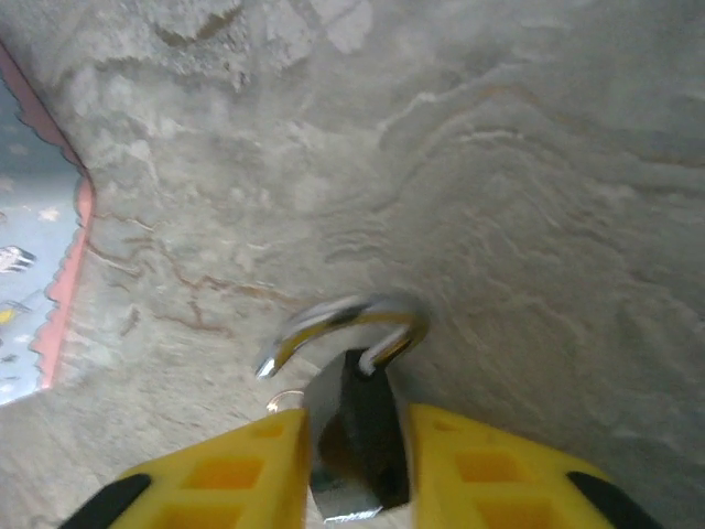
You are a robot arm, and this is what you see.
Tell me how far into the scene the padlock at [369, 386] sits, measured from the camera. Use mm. 89 mm or so.
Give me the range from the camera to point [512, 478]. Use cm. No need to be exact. Around 7 cm.
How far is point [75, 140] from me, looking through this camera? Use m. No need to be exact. Roughly 0.17 m.
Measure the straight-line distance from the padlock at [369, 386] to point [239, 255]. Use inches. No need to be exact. 2 in or so.
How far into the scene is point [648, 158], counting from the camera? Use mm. The depth is 64 mm.
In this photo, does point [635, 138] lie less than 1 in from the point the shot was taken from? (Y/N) N
